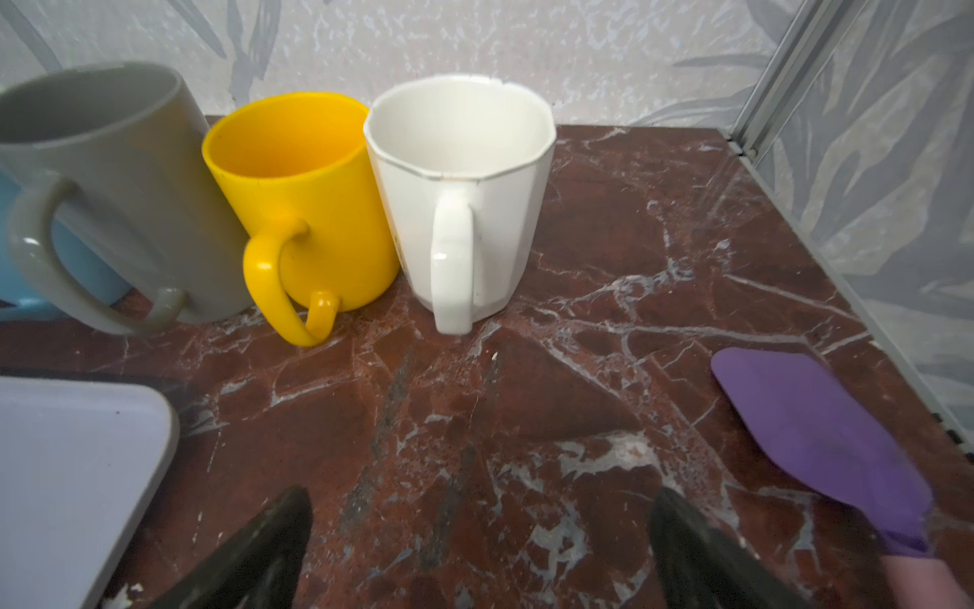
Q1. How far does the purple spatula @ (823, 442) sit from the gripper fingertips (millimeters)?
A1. It's 183 mm.

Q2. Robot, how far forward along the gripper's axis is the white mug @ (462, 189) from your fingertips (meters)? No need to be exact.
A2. Approximately 0.07 m.

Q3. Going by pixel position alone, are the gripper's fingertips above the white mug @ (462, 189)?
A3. No.

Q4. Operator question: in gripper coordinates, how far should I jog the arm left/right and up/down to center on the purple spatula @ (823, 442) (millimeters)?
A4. It's 169 mm to the right and 41 mm down in the gripper's frame.

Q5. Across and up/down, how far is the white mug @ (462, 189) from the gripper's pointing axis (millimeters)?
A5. The sideways and vertical offset from the gripper's axis to the white mug @ (462, 189) is 2 mm to the left and 67 mm up.

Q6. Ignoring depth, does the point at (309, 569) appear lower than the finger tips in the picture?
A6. Yes.

